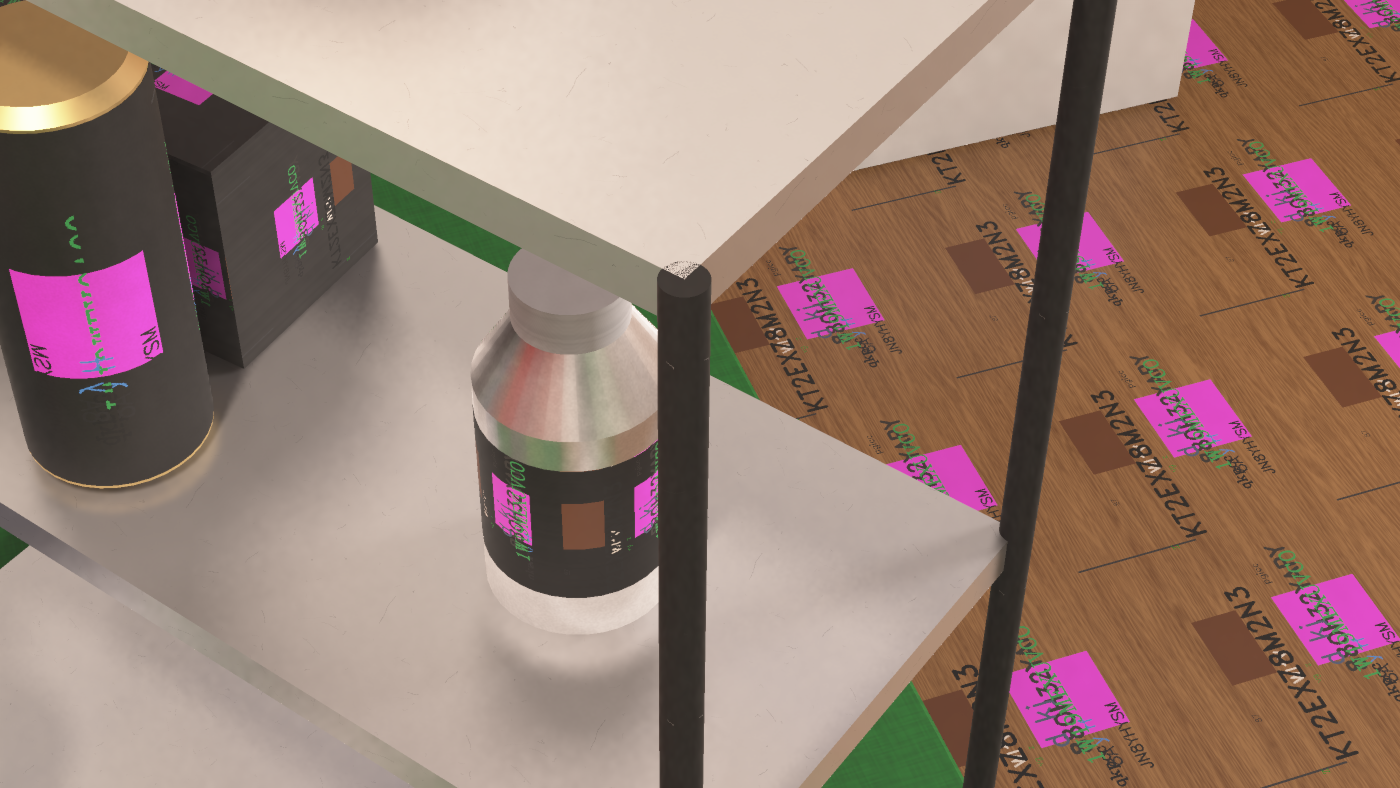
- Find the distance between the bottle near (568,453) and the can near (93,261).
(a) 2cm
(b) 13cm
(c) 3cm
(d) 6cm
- b
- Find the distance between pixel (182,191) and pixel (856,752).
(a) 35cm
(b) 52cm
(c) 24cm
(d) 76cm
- a
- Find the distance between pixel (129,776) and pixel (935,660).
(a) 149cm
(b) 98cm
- b
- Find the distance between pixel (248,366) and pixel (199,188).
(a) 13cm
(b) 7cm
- b
